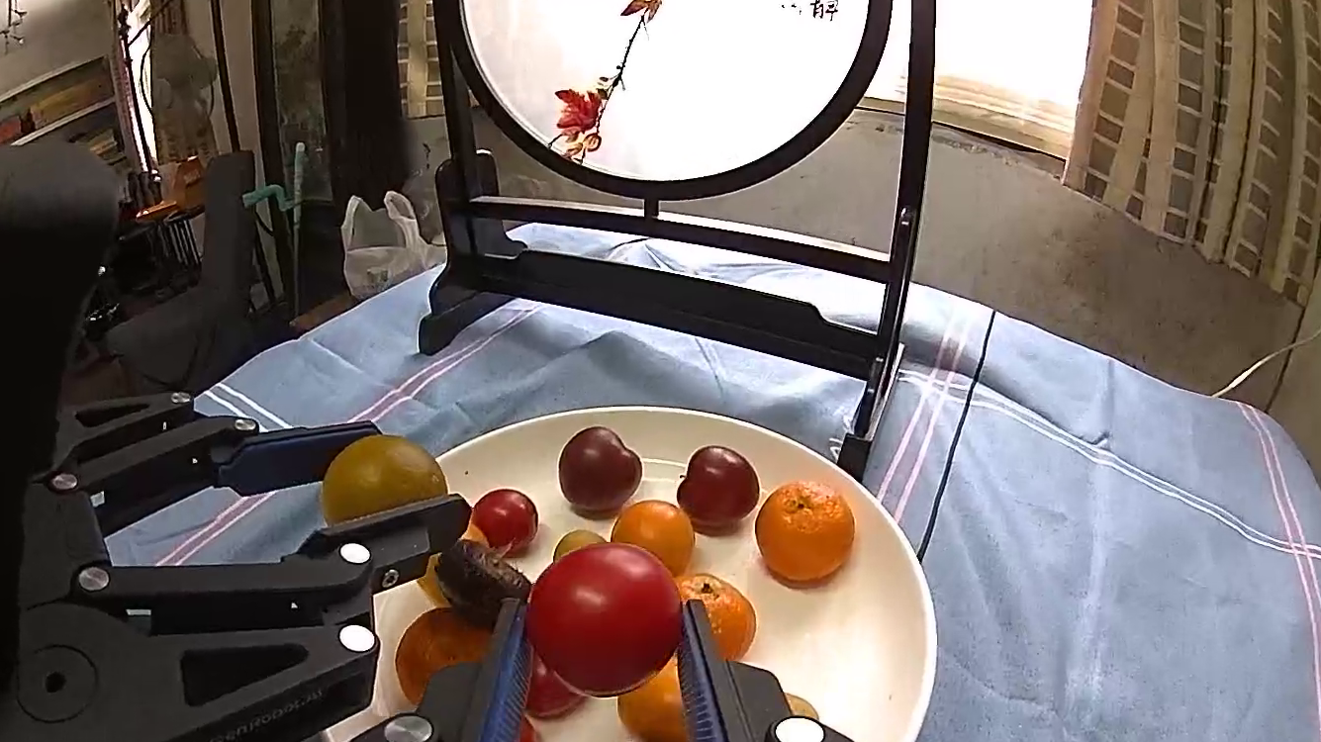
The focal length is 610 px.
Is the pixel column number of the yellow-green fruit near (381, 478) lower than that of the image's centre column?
yes

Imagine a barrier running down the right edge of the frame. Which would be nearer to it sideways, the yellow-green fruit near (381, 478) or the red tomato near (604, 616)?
the red tomato

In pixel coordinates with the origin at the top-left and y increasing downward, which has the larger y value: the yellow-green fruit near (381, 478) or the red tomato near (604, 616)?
the red tomato

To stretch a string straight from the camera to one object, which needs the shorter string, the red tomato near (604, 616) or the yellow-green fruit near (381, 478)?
the red tomato

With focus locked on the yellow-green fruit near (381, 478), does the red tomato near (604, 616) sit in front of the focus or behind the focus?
in front of the focus

